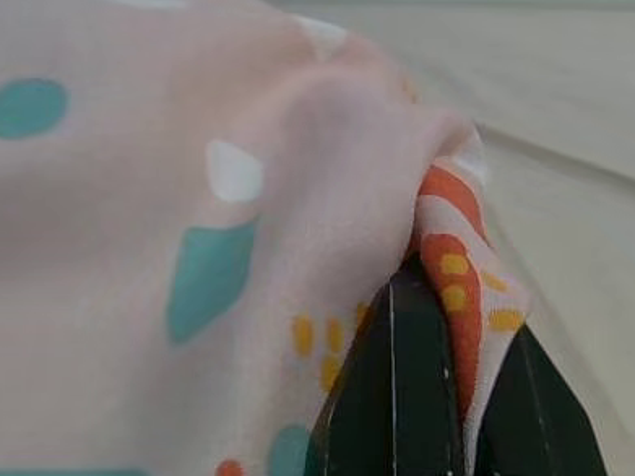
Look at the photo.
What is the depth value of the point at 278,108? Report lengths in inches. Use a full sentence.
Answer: Along the camera's viewing axis, the point at 278,108 is 4.7 inches out.
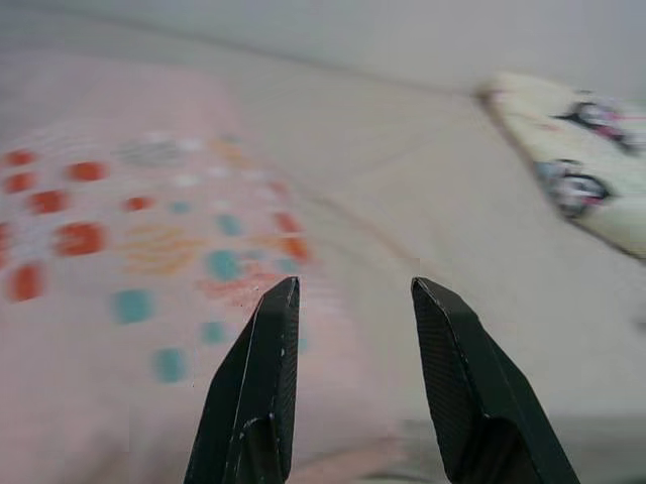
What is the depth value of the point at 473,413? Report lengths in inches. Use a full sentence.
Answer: Along the camera's viewing axis, the point at 473,413 is 2.8 inches out.
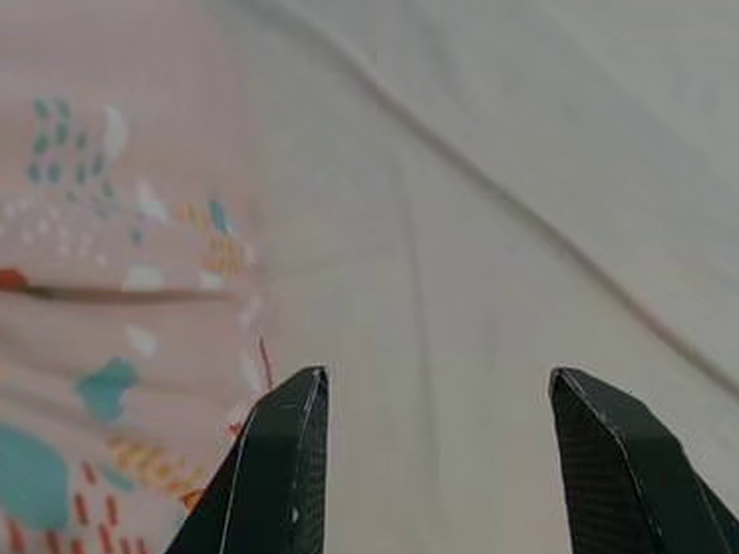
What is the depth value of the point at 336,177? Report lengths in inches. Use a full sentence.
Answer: Along the camera's viewing axis, the point at 336,177 is 21.6 inches out.
